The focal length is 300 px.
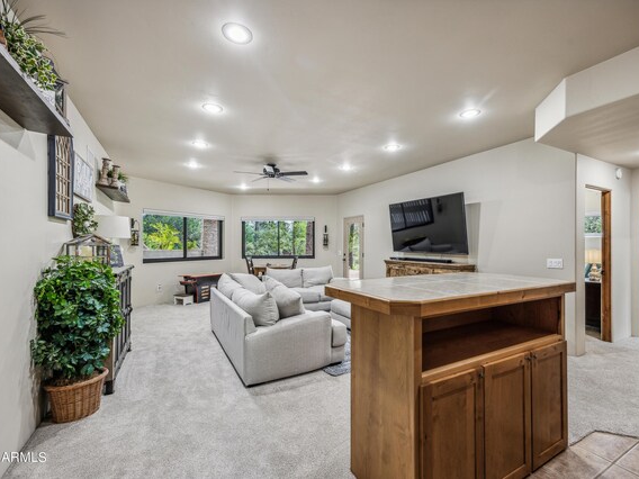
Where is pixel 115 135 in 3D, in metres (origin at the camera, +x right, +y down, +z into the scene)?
(-2.60, -1.33, 3.93)

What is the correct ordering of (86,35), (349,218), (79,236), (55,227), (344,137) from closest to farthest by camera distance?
(86,35) < (55,227) < (79,236) < (344,137) < (349,218)

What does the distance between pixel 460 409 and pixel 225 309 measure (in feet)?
9.12

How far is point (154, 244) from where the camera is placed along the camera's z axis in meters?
6.88

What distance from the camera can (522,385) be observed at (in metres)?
1.66

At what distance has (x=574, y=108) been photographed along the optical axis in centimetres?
246

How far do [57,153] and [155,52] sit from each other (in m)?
1.20

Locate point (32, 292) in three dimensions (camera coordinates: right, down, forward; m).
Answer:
(-1.96, 0.36, 2.11)

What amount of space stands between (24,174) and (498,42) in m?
3.30

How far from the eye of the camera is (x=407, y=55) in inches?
87.0

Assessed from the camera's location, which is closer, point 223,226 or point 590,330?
point 590,330

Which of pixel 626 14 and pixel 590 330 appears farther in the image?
pixel 590 330

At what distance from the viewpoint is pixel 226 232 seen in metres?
8.18

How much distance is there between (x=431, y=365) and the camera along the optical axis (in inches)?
57.6

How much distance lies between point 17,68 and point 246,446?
2.40 m

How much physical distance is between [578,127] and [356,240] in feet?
17.9

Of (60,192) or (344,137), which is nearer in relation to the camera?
(60,192)

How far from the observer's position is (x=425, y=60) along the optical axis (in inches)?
89.1

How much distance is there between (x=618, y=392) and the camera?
8.89ft

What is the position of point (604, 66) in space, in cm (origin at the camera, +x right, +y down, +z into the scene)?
(219, -132, 227)

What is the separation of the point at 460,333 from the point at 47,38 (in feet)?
11.2

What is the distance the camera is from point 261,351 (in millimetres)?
2859

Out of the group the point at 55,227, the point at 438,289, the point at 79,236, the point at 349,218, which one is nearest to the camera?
the point at 438,289
